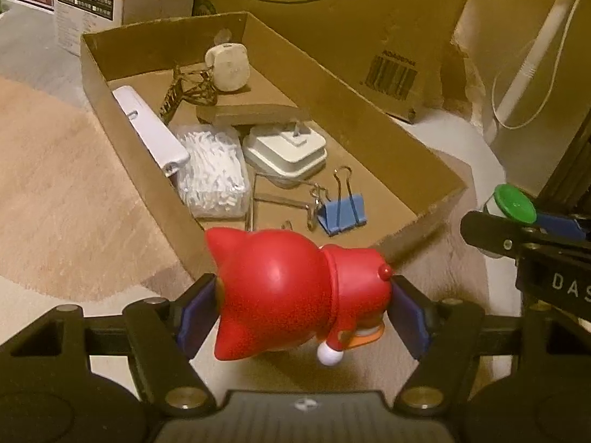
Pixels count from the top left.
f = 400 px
When the dark wiry ornament and the blue binder clip are compared by distance to the camera, the closer is the blue binder clip.
Seen from the camera, the white square charger lies at a depth of 34.3 centimeters.
